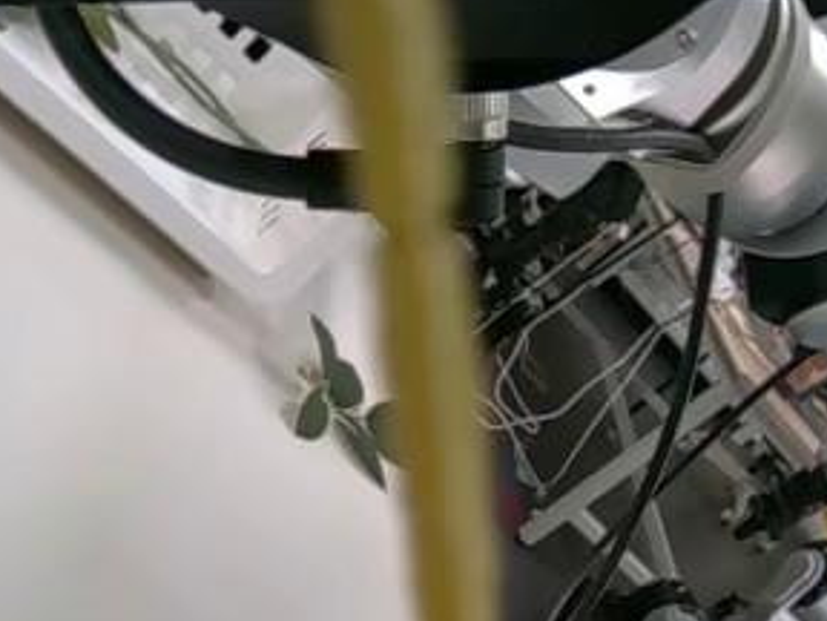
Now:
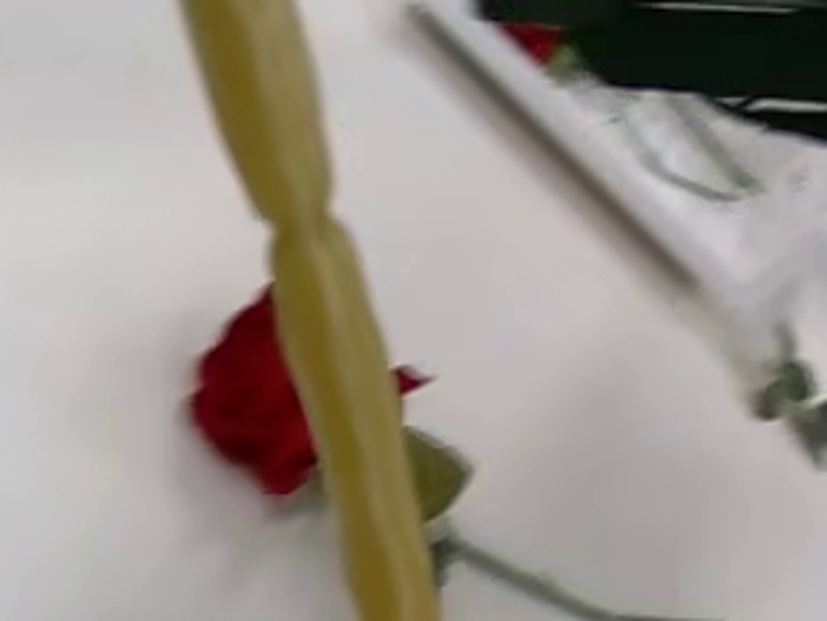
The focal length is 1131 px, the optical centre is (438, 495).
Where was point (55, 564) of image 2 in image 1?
out of view
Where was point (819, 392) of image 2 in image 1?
[366, 396]
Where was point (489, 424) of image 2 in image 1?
out of view
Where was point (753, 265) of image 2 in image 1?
[278, 253]
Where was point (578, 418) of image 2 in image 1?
[62, 482]
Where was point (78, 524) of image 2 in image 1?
out of view
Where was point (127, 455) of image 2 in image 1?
out of view
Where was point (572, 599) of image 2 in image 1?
out of view
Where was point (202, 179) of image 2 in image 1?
out of view
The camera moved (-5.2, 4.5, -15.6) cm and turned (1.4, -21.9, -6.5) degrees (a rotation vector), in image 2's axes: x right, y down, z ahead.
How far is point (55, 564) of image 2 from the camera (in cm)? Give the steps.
Same point in image 1: out of view, so can't triangulate
Estimated depth ≈ 39.9 cm
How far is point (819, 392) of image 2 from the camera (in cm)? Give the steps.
Same point in image 1: (366, 396)
Lens distortion: small
Without the rotation = (366, 396) rotated by (-1.4, 21.9, 6.5) degrees = (821, 437)
Parallax in y = 437 − 392 = 45 px
Pixels from centre = 437 − 495 = -58 px
Depth = (focal length × move down − pixels from centre × move ahead) ÷ parallax = (1131 × 4.5 − (-58) × (-15.6)) ÷ 45 = (5089.5 − 904.8) ÷ 45 = 4184.7 ÷ 45 = 93.0 cm
